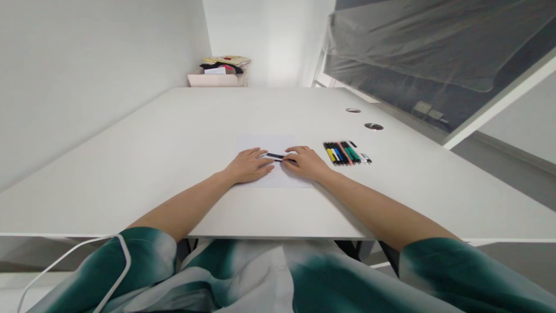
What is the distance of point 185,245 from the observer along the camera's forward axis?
469 mm

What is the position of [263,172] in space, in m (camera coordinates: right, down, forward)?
(-0.039, 0.053, 0.437)

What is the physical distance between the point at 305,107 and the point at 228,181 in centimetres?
72.3

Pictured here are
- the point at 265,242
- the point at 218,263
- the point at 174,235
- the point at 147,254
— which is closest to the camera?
the point at 147,254

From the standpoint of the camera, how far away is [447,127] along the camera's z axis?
0.759 m

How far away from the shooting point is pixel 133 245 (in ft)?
0.704

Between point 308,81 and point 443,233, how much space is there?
287.5cm

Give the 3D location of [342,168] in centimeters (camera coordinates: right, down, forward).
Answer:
(17.5, 4.4, 50.6)

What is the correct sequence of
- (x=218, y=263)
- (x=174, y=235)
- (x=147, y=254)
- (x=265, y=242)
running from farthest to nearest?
(x=265, y=242), (x=218, y=263), (x=174, y=235), (x=147, y=254)

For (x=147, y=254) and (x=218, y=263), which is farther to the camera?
(x=218, y=263)

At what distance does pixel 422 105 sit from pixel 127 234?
1158 mm

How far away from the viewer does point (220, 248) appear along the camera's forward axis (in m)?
0.350

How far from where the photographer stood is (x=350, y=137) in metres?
0.657

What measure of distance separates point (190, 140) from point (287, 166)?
372mm

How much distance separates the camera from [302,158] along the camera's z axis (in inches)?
17.19

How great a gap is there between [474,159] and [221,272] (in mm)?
1638

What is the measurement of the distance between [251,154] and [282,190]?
0.469 ft

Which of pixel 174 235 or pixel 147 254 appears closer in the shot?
pixel 147 254

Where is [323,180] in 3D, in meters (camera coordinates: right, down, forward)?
(0.099, 0.070, 0.405)

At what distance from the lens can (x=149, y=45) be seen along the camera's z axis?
1.006 metres

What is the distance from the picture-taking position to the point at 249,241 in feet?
1.222

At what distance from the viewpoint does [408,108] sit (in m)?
0.928
